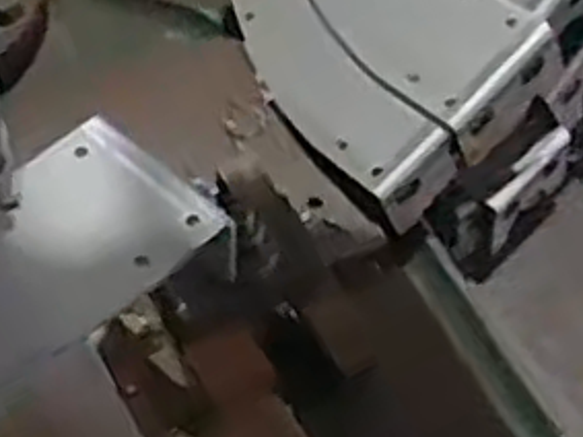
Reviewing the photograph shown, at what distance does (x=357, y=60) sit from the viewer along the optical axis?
0.555 metres

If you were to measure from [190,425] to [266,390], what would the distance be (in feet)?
0.103

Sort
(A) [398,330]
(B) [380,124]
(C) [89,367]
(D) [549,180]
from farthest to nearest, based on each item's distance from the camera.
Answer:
(D) [549,180] → (B) [380,124] → (A) [398,330] → (C) [89,367]

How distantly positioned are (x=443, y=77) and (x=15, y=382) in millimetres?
264

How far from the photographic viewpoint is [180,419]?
1.444 ft

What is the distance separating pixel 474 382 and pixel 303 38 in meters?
0.186

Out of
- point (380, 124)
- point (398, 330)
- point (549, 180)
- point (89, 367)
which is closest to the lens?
point (89, 367)

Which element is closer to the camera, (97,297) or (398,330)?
(97,297)

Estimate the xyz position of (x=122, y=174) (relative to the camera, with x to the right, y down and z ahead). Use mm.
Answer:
(-53, -14, 382)

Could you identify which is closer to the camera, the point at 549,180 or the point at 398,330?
the point at 398,330

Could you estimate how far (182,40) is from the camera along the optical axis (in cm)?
62.8

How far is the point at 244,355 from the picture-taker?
1.494 ft

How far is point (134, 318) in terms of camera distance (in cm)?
46.2

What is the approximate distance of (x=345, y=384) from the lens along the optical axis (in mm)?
479

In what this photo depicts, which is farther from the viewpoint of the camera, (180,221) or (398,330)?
(398,330)

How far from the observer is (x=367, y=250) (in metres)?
0.522

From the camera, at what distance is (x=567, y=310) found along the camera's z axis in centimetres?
57.9

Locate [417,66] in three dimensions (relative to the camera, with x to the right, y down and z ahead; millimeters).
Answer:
(55, -66, 541)

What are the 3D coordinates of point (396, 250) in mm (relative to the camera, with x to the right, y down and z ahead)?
(46, 14, 530)

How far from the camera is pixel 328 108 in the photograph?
55.0 centimetres

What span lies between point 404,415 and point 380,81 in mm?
155

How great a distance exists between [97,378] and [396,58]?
257 mm

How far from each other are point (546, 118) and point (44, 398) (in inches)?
13.00
